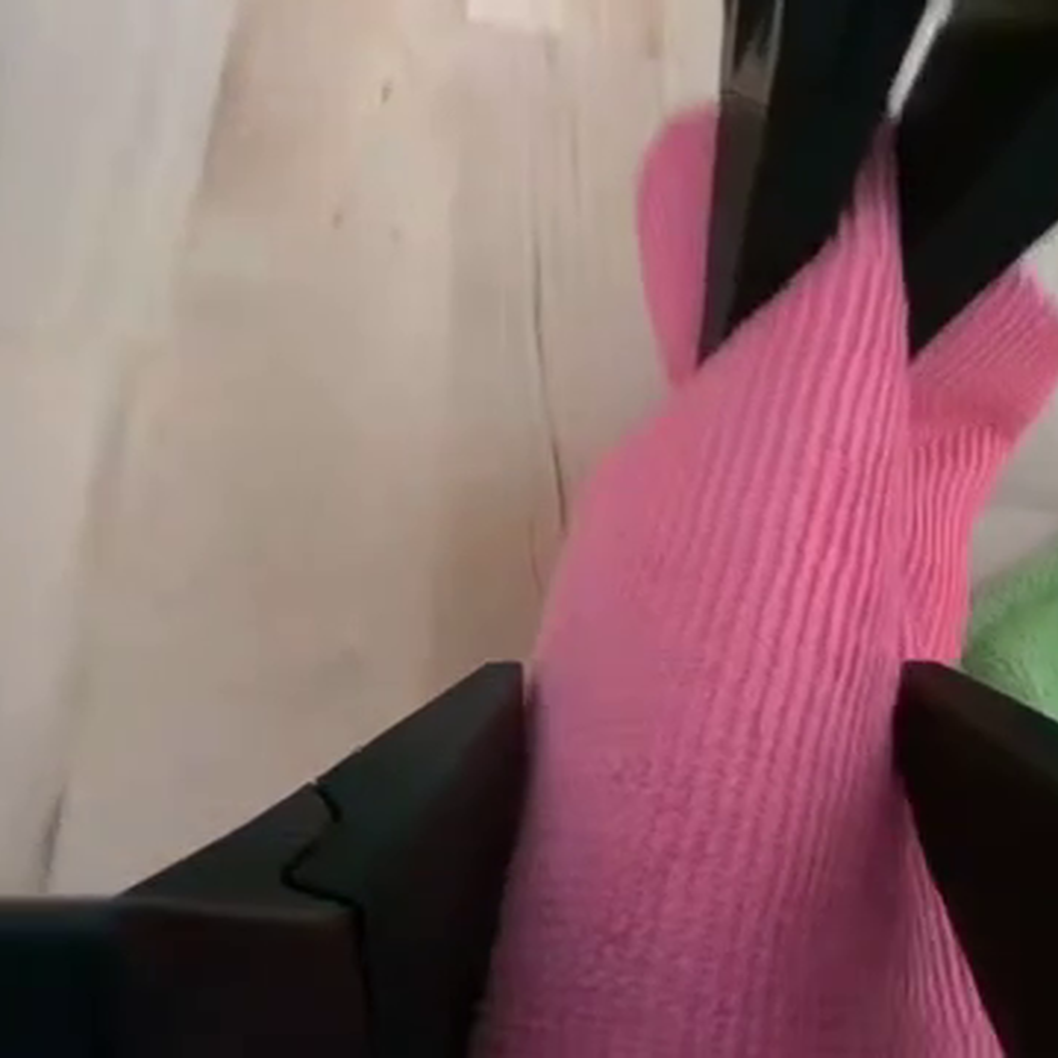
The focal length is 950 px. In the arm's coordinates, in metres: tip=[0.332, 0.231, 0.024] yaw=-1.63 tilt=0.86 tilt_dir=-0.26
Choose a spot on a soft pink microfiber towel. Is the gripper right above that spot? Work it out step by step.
Soft pink microfiber towel: at (724, 927)
Spot straight below the gripper: (728, 696)
Error right in the image ≈ -0.007 m
Error up in the image ≈ -0.025 m
Image right, in the arm's axes = (cos(yaw), sin(yaw)) = (cos(-1.63), sin(-1.63)) = (-0.059, -0.998)
Image up, in the arm's axes = (-sin(yaw), cos(yaw)) = (0.998, -0.059)
Move = error right · image right + error up · image up = -0.007 · (-0.059, -0.998) + (-0.025) · (0.998, -0.059) = (-0.025, 0.008) m
New position = tip + move = (0.332, 0.231) + (-0.025, 0.008) = (0.307, 0.239) m
Length of the move = √((-0.025)² + 0.008²) = 0.026 m
Lined up (within 0.02 m)? 0.026 ≥ 0.02, so no
